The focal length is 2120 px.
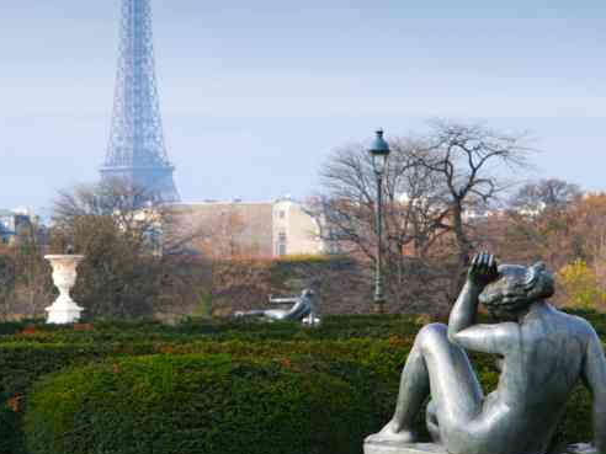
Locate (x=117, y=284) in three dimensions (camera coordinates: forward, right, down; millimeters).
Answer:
(78976, -6921, 2162)

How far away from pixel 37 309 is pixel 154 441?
60.7 meters

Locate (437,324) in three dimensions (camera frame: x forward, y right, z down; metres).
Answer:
(12.33, 0.78, 0.57)

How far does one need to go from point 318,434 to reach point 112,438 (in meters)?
1.91

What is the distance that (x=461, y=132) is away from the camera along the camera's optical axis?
236 ft

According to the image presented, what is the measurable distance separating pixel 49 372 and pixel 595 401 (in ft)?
31.5

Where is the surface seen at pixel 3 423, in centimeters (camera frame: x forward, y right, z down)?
(2032, -288, 189)

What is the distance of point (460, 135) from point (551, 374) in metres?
60.1

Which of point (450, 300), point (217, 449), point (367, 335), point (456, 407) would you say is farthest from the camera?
point (450, 300)

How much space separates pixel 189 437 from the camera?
1917 cm

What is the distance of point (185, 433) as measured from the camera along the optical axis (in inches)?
755

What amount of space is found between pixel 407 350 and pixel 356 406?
3.51ft

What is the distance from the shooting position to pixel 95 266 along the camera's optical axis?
7915 centimetres

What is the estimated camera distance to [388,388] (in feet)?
68.4

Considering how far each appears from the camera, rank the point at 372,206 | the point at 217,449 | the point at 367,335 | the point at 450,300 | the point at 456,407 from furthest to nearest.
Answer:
the point at 372,206 > the point at 450,300 > the point at 367,335 > the point at 217,449 > the point at 456,407

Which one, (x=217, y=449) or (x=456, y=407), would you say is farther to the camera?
(x=217, y=449)

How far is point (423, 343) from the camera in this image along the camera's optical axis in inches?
480

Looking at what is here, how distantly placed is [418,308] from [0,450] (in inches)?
1928

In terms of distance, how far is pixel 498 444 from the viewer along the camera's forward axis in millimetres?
11637

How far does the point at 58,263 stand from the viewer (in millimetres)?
56575

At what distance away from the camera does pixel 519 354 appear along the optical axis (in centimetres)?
1187

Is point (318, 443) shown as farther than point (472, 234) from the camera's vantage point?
No

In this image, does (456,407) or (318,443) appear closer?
(456,407)
